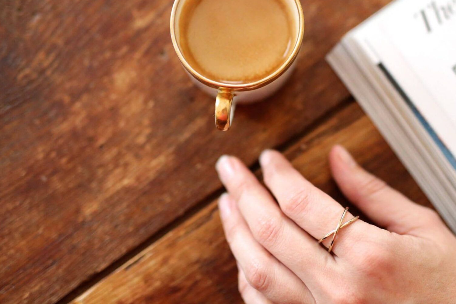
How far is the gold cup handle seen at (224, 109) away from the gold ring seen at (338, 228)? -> 0.080 m
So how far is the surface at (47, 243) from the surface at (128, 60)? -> 0.118 m
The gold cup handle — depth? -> 0.228 m
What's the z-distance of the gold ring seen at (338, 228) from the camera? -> 0.243 m
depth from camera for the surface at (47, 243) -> 0.293 m
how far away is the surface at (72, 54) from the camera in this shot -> 0.294 m
